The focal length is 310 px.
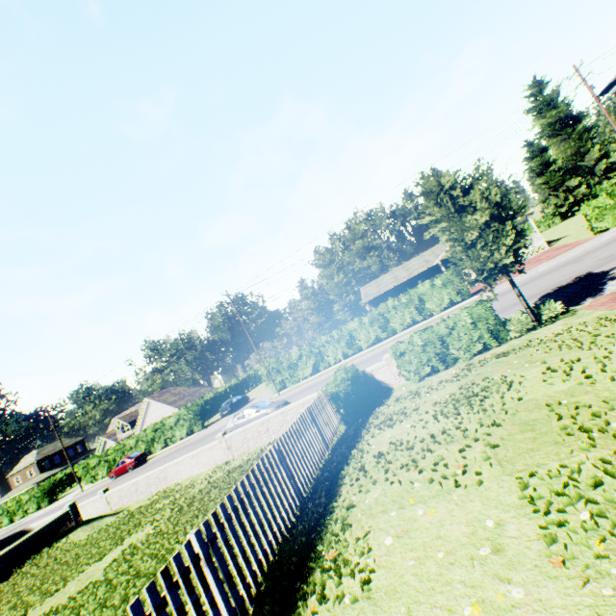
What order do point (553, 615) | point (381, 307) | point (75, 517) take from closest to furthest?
point (553, 615)
point (75, 517)
point (381, 307)

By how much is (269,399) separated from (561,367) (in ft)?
90.7

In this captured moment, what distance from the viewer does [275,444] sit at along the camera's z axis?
20.4 feet

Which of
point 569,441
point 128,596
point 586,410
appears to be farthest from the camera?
point 128,596

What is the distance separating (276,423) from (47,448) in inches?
3199

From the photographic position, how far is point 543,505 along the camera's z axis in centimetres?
315

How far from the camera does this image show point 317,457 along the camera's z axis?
7527mm

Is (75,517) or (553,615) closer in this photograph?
(553,615)

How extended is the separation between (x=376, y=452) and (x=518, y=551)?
3816mm

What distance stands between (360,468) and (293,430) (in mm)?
1836

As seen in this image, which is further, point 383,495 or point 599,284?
point 599,284

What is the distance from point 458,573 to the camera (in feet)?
9.59

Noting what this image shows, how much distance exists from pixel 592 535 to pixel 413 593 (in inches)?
65.6

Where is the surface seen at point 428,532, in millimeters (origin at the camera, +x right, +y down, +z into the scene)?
(1403, 2611, 3578)

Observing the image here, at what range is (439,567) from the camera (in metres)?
3.10

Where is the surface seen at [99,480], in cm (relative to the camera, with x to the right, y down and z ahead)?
(-2812, 2331, 4156)

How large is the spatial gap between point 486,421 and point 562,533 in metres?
2.71

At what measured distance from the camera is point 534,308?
38.6 feet

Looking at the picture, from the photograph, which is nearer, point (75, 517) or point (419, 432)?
point (419, 432)

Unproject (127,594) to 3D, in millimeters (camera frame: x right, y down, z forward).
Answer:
(-3500, 5553, 5973)

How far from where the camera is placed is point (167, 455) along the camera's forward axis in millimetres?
30953

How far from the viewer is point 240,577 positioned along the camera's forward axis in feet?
13.0

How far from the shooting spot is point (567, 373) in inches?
213
